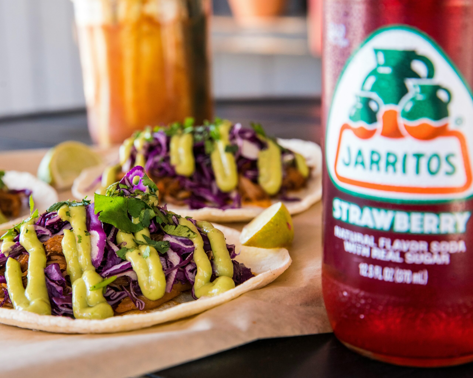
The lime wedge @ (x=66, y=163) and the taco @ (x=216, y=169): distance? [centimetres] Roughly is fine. 11 cm
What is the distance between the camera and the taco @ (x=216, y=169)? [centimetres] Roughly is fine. 56 cm
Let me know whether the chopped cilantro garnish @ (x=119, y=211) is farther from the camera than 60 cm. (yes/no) no
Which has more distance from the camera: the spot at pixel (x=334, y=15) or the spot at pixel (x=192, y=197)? the spot at pixel (x=192, y=197)
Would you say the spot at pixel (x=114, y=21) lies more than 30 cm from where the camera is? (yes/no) yes
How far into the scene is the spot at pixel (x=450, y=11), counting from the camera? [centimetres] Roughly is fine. 32 cm
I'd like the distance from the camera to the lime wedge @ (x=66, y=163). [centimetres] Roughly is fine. 61 cm
